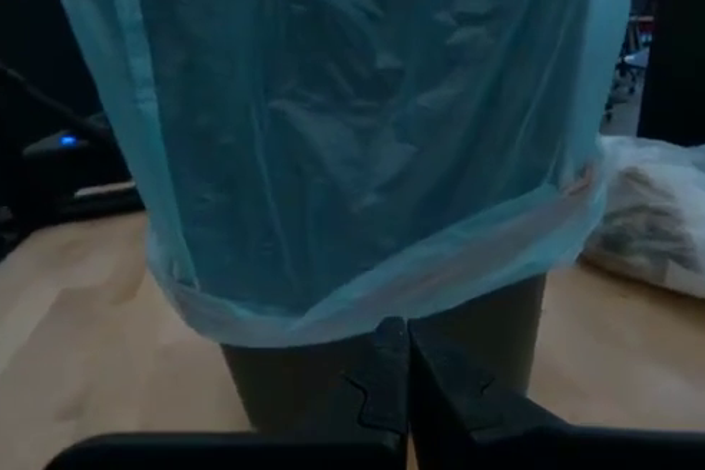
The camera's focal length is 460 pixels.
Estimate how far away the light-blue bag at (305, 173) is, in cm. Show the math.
Real span ~ 20.8 cm
Opposite edges: (132, 173), (595, 173)
Apparent span = 595 - 132 = 463 px
Depth = focal length * real span / apparent span = 460 * 20.8 / 463 = 20.7 cm
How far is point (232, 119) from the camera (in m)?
0.181
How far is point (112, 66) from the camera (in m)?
0.173
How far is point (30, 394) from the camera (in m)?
0.341
